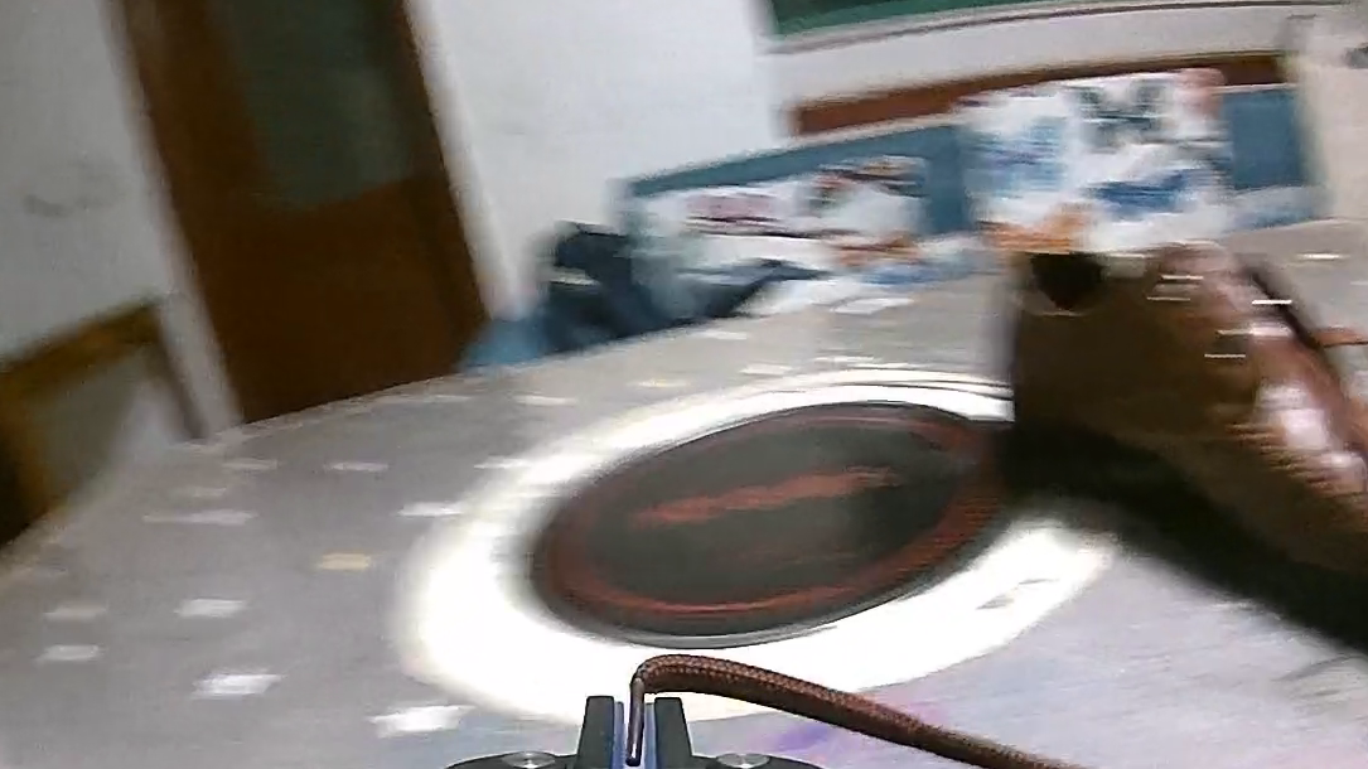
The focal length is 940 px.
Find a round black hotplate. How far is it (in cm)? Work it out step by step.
Position in the image: (783, 522)
Opposite edges: (535, 585), (995, 470)
Span in pixels = √((995 - 535)² + (585 - 470)²) = 474 px
Actual span ≈ 20.4 cm
Depth = focal length · actual span / span in pixels = 940 · 20.4 / 474 = 40.5 cm
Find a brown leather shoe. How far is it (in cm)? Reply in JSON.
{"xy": [1182, 363], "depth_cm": 25.7}
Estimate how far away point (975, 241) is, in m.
1.890
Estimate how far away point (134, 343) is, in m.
2.233
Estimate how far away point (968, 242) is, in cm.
188.8
